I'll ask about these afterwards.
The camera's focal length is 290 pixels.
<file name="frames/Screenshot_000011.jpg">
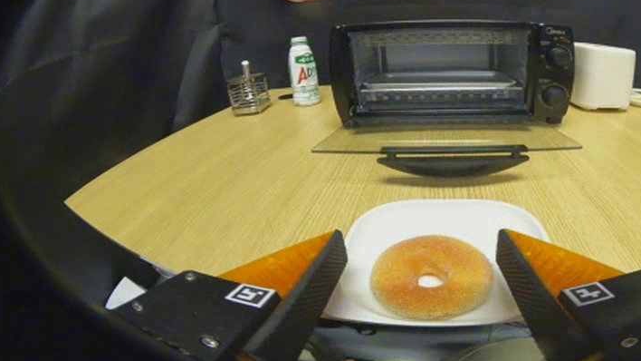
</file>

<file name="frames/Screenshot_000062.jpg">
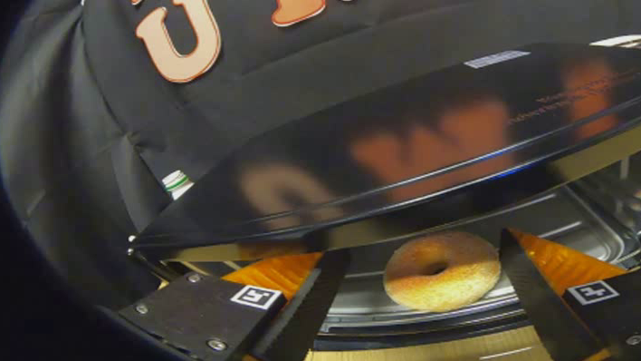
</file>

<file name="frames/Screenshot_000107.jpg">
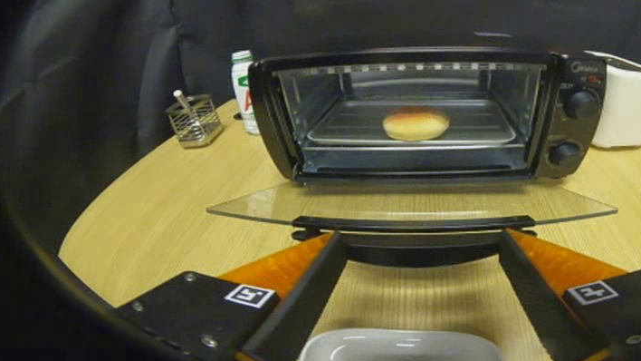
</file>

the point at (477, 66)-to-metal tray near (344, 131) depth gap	13 cm
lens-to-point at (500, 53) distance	19 cm
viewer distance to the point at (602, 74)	15 cm
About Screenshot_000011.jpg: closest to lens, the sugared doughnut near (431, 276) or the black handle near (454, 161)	The sugared doughnut
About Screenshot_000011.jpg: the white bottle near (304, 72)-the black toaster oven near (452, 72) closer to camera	The black toaster oven
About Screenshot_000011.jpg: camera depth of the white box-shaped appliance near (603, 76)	30 cm
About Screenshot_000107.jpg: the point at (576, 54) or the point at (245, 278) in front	The point at (245, 278)
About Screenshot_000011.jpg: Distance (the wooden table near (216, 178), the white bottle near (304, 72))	38 cm
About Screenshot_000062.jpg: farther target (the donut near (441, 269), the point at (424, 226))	The donut near (441, 269)
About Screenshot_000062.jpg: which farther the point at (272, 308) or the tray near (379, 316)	The tray near (379, 316)
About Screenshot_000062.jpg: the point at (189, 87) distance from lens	72 cm
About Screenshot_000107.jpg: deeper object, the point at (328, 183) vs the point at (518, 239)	The point at (328, 183)
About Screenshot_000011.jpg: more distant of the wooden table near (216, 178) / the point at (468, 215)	The wooden table near (216, 178)
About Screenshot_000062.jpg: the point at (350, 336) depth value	18 cm
